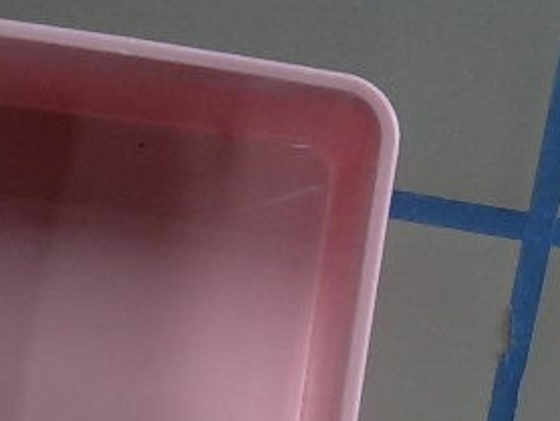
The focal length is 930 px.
**Measure point (137, 133) to point (546, 305), straight line. Measure in cm.**
about 15.6 centimetres

**I want to know how far point (137, 133) is from the camera. Measure in cm.**
about 32.8 centimetres

**Estimate the camera's range to point (178, 166). Measure in cm.**
about 32.8 centimetres

**What distance separates point (518, 252) from the camera, in cm?**
about 32.9 centimetres

**Is point (123, 305) at less than 73 centimetres from the camera?**
yes

**How far is point (355, 7) from where the picture was taken, in cm?**
about 32.9 centimetres

